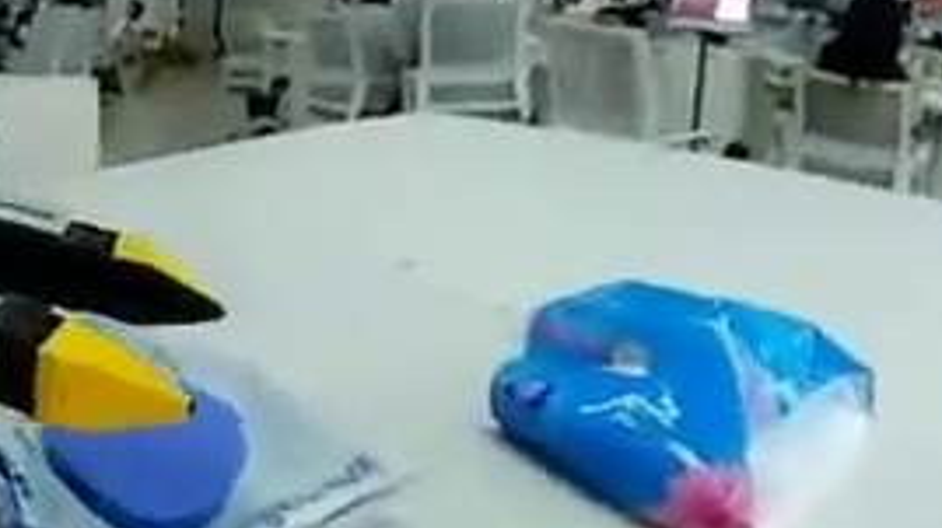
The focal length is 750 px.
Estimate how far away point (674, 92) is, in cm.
318.3
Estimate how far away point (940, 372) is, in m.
0.406
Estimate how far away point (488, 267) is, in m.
0.529
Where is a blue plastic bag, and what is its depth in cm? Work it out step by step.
Location: (705, 414)
Edge pixels: (621, 507), (741, 302)
Apparent size = √((741 − 621)² + (507 − 302)²) = 238 px
Physical size ≈ 9.1 cm
Depth = focal length × physical size ÷ apparent size = 750 × 9.1 ÷ 238 = 28.7 cm
